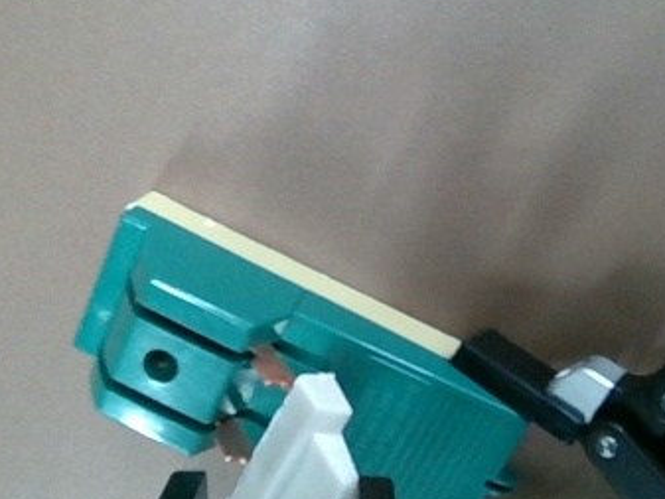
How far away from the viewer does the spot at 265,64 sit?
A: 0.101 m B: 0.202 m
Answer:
B
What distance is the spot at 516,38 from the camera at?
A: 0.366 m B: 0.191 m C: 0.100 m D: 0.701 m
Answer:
B
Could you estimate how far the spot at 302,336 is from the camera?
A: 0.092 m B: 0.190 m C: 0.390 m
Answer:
B
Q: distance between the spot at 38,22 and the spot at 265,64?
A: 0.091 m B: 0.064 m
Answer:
B
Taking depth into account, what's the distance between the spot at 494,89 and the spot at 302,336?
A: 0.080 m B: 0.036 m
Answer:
A
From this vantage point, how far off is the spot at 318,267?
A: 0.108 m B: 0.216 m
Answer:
B
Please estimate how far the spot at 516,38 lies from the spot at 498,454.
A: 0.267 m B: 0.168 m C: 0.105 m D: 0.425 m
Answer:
C
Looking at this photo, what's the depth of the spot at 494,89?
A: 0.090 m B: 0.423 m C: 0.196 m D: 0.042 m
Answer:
C
